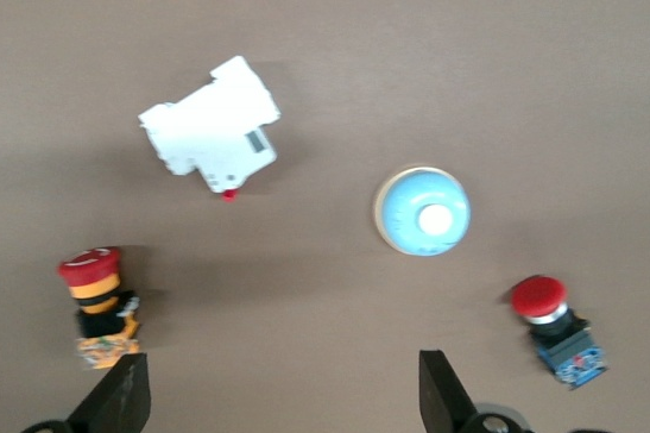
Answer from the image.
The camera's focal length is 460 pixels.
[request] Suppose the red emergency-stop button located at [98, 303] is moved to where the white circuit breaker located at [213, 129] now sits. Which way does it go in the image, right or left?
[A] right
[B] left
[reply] A
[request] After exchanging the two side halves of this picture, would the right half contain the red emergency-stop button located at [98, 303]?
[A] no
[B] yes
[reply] B
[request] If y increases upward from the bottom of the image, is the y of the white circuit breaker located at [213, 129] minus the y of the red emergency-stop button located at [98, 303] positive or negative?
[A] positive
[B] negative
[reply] A
